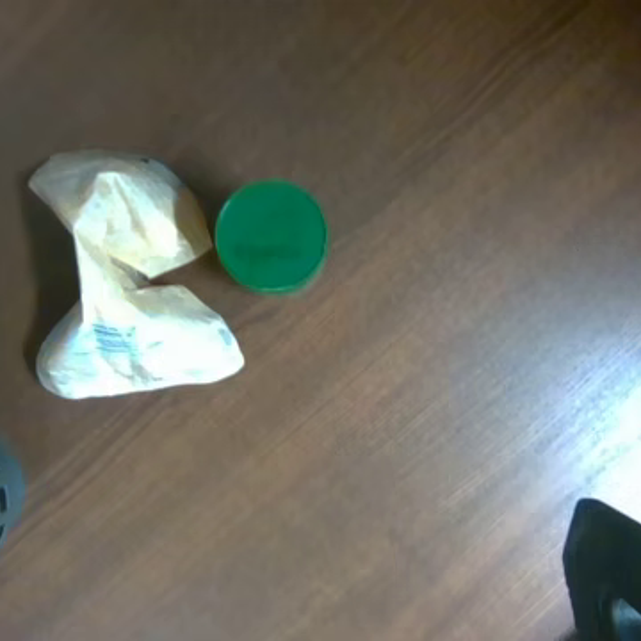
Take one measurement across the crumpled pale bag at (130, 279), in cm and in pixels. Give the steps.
True span ≈ 15.8 cm
Edges: (118, 154), (142, 390)
Apparent span = √((142 − 118)² + (390 − 154)²) = 237 px
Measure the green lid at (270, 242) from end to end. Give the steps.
True span ≈ 6.6 cm
Edges: (270, 180), (270, 292)
Apparent span = 292 − 180 = 112 px
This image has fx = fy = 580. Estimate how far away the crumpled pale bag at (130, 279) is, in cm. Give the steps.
Distance = focal length × true span / apparent span = 580 × 15.8 / 237 = 38.7 cm
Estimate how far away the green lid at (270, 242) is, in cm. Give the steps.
Distance = focal length × true span / apparent span = 580 × 6.6 / 112 = 34.2 cm
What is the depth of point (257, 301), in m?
0.425
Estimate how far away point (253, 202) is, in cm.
34.1
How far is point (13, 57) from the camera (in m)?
0.442
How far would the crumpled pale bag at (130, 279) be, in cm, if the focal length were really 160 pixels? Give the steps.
Distance = focal length × true span / apparent span = 160 × 15.8 / 237 = 10.7 cm
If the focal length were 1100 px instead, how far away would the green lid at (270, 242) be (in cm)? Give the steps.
Distance = focal length × true span / apparent span = 1100 × 6.6 / 112 = 64.8 cm
